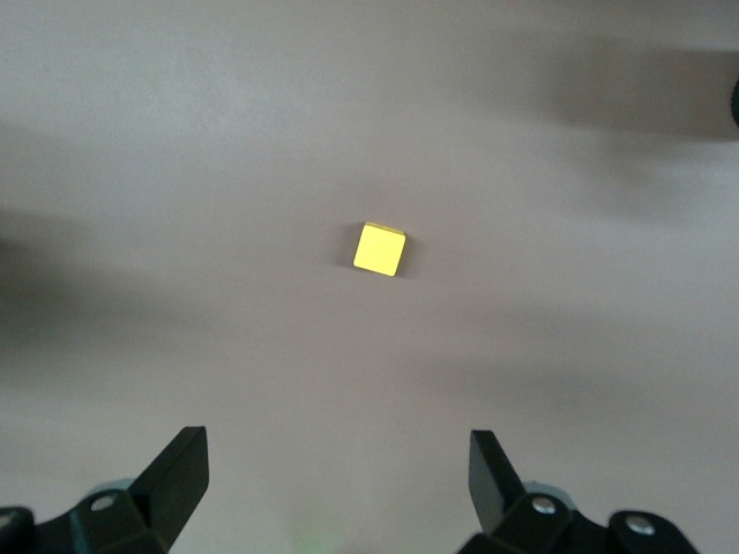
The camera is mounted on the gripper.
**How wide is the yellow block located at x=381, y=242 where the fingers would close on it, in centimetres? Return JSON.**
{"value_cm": 4.8}

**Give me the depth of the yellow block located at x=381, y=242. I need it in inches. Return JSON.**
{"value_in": 20.2}

